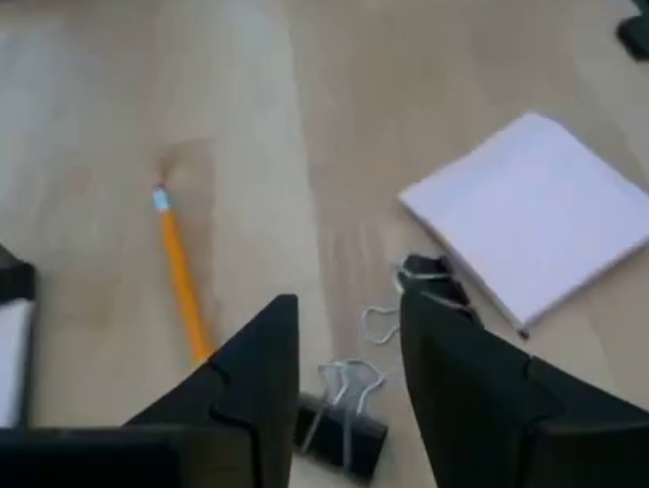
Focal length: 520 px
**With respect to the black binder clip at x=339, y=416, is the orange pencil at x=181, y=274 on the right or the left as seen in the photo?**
left

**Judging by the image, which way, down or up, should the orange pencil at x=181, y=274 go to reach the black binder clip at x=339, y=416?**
down

